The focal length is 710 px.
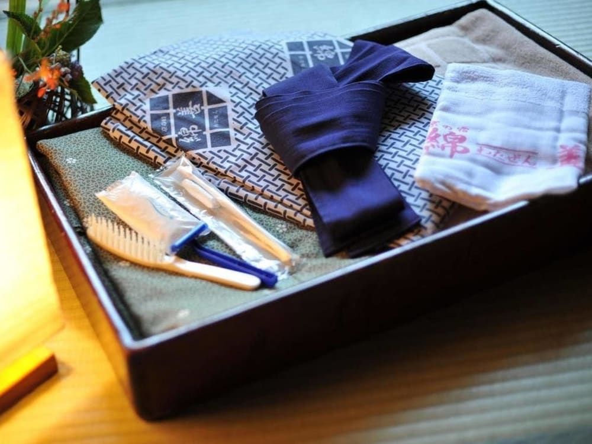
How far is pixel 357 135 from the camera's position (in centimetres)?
95

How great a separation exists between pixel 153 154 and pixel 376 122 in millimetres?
322

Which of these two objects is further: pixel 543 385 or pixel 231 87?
pixel 231 87

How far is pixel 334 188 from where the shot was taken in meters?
0.92

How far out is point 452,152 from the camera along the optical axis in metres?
0.94

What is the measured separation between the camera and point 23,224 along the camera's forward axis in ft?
2.27

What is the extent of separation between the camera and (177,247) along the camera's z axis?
2.86 feet

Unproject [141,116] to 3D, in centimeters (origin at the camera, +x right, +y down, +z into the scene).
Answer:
(-23, -16, 106)

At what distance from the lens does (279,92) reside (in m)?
1.05

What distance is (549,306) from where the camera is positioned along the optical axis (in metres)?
0.96

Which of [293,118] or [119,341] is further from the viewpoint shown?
[293,118]

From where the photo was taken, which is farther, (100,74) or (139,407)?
(100,74)

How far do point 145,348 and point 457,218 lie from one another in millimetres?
423

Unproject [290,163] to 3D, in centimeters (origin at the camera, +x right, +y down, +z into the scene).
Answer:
(-1, -8, 95)

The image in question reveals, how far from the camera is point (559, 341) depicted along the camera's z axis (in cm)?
92

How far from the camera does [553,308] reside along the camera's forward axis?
0.96m

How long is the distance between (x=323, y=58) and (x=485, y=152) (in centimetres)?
36

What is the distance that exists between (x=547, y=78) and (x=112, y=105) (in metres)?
0.66

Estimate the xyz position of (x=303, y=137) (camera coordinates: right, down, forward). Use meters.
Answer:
(0.01, -0.11, 0.96)

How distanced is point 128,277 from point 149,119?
300 millimetres

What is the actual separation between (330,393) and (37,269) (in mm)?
369

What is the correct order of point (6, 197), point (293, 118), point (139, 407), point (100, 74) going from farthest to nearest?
point (100, 74), point (293, 118), point (139, 407), point (6, 197)

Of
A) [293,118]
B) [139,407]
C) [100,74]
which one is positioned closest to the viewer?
[139,407]
